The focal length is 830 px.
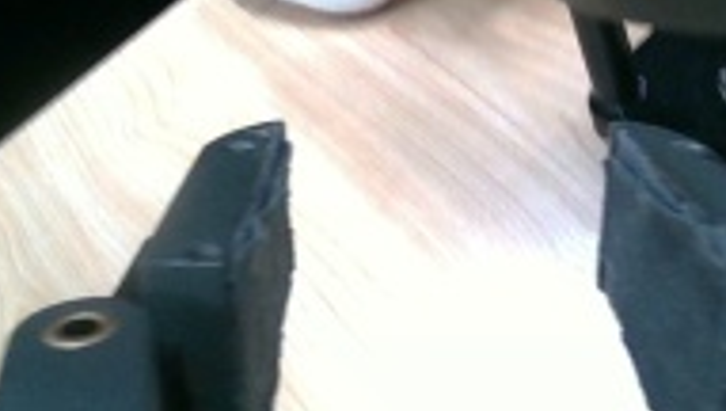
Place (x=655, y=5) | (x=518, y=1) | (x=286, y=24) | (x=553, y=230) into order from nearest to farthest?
(x=655, y=5)
(x=553, y=230)
(x=518, y=1)
(x=286, y=24)

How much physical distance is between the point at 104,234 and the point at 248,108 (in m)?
0.092

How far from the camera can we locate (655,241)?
88 millimetres

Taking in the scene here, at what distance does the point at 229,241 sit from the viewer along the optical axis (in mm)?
76

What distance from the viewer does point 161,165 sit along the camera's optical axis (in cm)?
41.6

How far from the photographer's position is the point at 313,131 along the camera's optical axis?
38.2 centimetres

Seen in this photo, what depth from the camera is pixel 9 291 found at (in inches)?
15.99

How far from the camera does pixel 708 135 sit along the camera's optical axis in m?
0.273

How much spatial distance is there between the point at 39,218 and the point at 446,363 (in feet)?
0.829

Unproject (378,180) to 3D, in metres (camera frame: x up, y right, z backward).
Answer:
(0.011, 0.007, -0.345)

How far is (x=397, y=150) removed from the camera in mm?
350

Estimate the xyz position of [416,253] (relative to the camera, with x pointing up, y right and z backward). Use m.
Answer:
(-0.017, 0.020, -0.313)

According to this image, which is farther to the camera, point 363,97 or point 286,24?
point 286,24

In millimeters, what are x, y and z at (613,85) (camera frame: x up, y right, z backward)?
(43, 89, -289)

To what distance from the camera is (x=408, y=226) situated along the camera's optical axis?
0.322 meters

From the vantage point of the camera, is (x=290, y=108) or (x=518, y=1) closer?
(x=518, y=1)

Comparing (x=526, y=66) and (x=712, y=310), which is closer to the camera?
(x=712, y=310)

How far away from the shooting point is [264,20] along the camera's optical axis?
458 millimetres

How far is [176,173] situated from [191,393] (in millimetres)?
338

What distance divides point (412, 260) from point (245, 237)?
0.773 ft

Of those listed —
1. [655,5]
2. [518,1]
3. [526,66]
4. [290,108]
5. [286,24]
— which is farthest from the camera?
[286,24]

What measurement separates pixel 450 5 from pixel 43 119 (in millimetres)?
258
